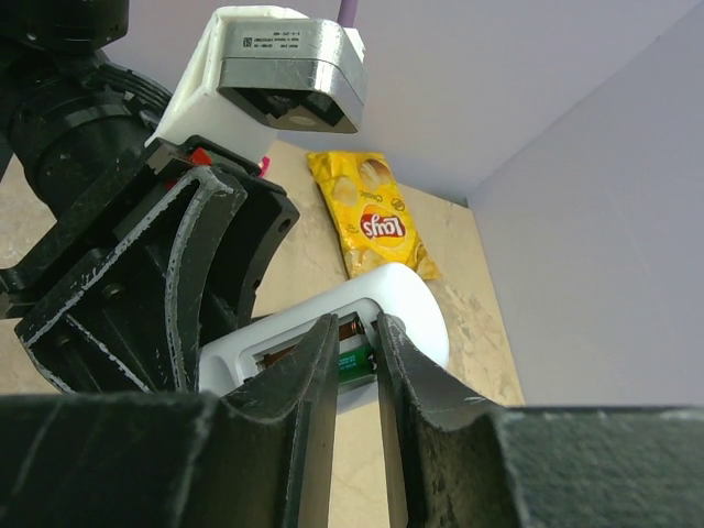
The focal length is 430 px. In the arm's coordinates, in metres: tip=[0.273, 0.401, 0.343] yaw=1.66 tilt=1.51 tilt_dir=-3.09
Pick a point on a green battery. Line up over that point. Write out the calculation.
Green battery: pixel (355, 362)
Spot straight below the gripper: (356, 322)
Offset right in the image ≈ 0.002 m
Offset up in the image ≈ -0.013 m
Image right, in the arm's axes = (cos(yaw), sin(yaw)) = (cos(1.66), sin(1.66)) = (-0.089, 0.996)
Image up, in the arm's axes = (-sin(yaw), cos(yaw)) = (-0.996, -0.089)
Move = offset right · image right + offset up · image up = 0.002 · (-0.089, 0.996) + (-0.013) · (-0.996, -0.089) = (0.013, 0.003) m
New position = tip + move = (0.273, 0.401) + (0.013, 0.003) = (0.286, 0.404) m
Distance to move = √(0.013² + 0.003²) = 0.013 m
Lined up before the move (within 0.02 m)? 0.013 < 0.02, so yes
